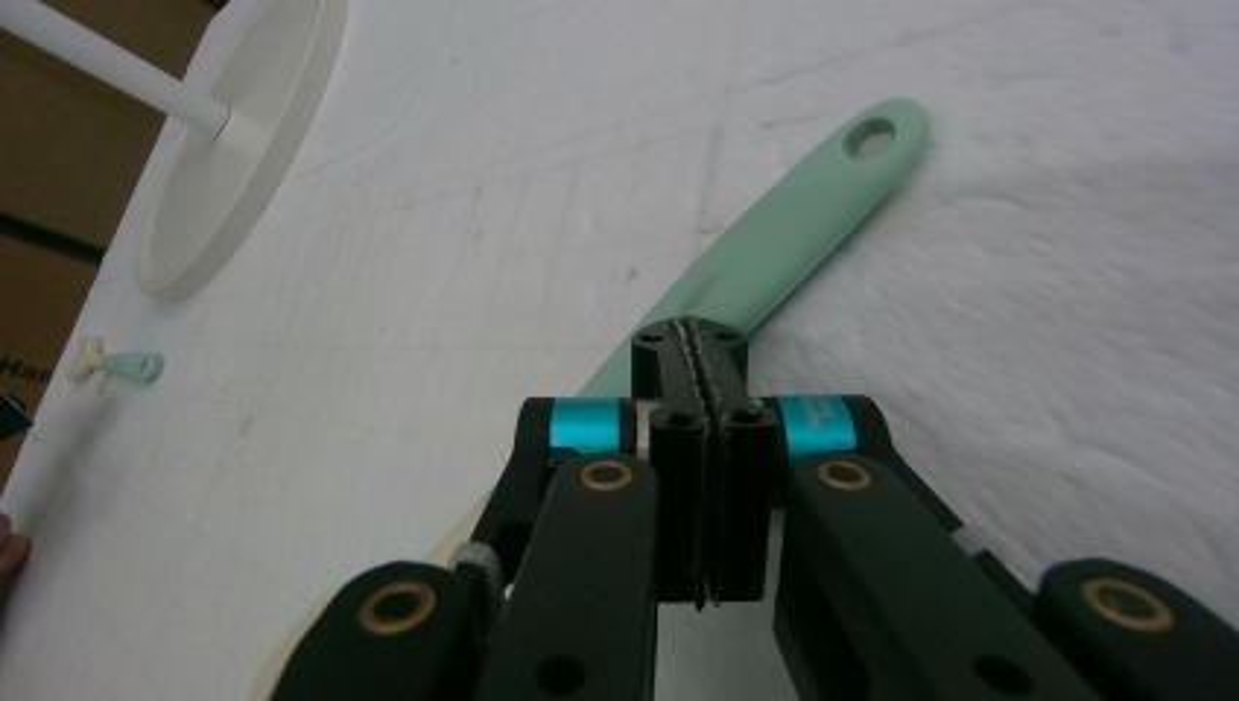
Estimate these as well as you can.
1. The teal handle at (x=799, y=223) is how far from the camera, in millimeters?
Looks like 103 millimeters.
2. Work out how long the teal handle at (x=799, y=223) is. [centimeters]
4.8 centimeters or so.
